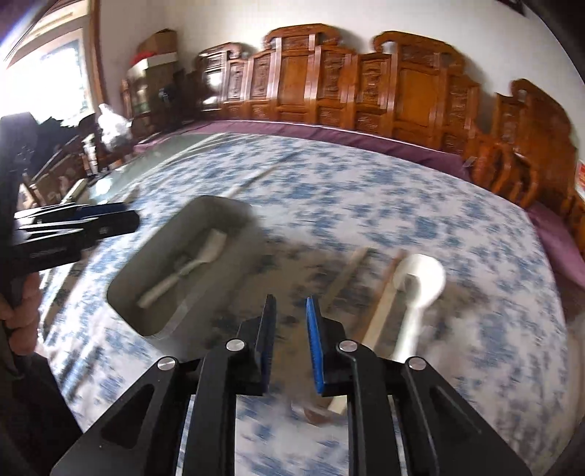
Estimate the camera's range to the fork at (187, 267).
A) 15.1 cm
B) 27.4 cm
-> B
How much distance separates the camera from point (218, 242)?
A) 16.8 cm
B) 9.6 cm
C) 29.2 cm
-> C
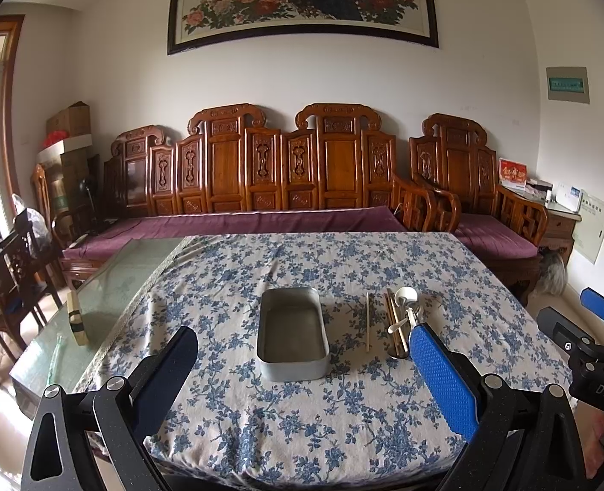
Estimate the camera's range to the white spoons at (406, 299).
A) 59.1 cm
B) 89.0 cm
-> A
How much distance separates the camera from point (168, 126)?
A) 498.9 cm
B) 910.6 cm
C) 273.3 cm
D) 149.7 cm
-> D
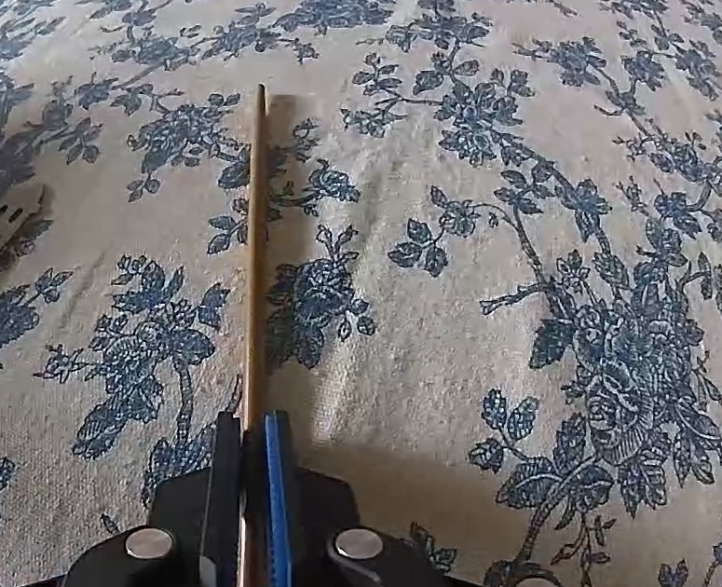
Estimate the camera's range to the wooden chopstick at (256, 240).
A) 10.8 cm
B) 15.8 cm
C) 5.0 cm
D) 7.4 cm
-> B
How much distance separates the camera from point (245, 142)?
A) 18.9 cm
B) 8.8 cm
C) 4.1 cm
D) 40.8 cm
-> A
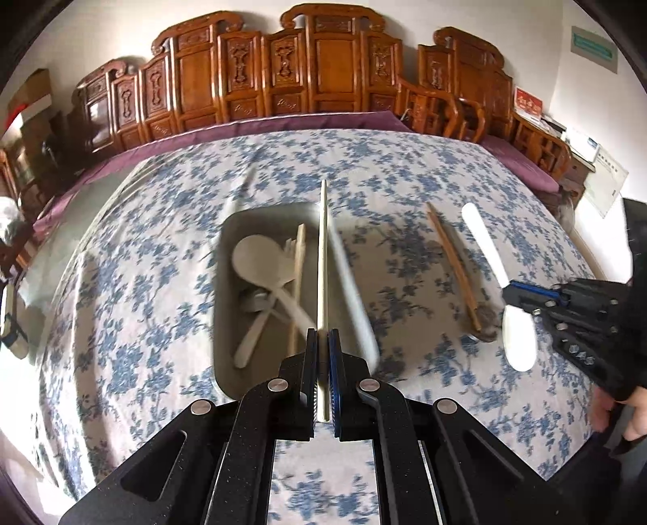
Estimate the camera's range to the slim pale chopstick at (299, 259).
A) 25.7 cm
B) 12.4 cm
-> A
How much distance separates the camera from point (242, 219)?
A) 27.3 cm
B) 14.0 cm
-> A
